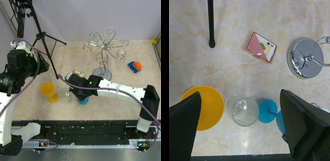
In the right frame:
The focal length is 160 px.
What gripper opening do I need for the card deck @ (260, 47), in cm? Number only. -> 9.6
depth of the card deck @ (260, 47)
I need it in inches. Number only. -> 20.1
